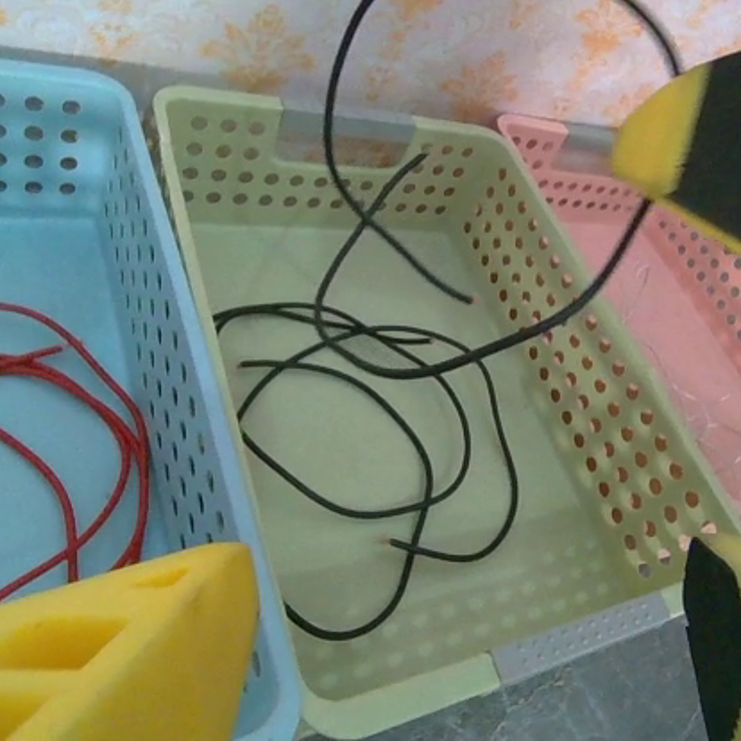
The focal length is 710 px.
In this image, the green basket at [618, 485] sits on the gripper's right.
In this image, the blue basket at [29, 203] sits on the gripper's left.
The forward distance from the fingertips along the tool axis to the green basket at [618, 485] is 9 inches.
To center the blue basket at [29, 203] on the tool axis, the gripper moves 9 inches left and 1 inch down.
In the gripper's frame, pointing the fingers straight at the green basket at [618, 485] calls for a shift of 3 inches right and 7 inches down.
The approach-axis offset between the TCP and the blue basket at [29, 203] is 10 inches.
